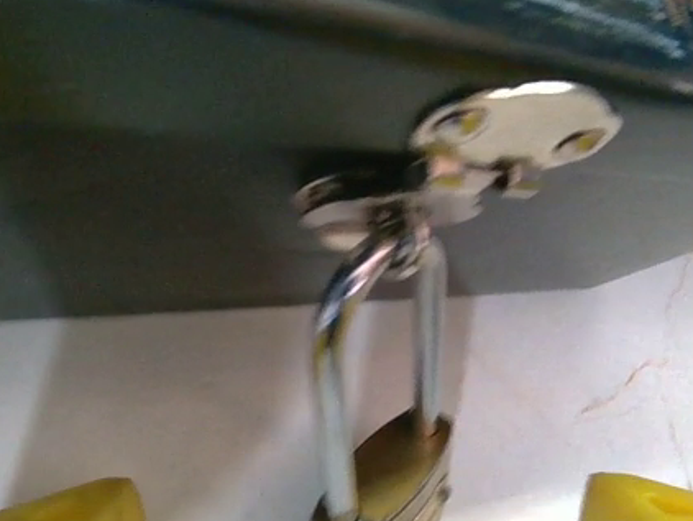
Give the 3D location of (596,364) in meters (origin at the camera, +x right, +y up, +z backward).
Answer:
(0.068, -0.028, -0.174)

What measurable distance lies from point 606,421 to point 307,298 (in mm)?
94

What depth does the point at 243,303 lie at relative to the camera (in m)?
0.121

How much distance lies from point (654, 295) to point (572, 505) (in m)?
0.077

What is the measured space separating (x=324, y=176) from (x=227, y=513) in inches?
2.84

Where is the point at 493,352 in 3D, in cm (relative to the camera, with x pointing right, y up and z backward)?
(3.6, -2.2, -15.6)

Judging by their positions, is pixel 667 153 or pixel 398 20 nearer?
pixel 398 20

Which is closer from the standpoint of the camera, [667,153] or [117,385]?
[667,153]

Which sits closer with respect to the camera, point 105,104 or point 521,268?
point 105,104

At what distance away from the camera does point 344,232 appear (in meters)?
0.077

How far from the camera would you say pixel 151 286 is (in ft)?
0.321

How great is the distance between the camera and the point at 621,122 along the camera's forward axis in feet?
0.212

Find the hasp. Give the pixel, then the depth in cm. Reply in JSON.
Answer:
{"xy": [481, 155], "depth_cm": 6.2}

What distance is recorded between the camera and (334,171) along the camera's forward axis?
0.216ft

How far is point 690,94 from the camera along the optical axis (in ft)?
0.215

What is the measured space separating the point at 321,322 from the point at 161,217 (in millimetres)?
21

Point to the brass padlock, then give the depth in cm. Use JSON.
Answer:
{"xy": [383, 508], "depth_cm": 10.0}

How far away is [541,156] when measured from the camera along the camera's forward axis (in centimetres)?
6.5

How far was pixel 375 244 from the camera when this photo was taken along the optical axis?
0.243 feet
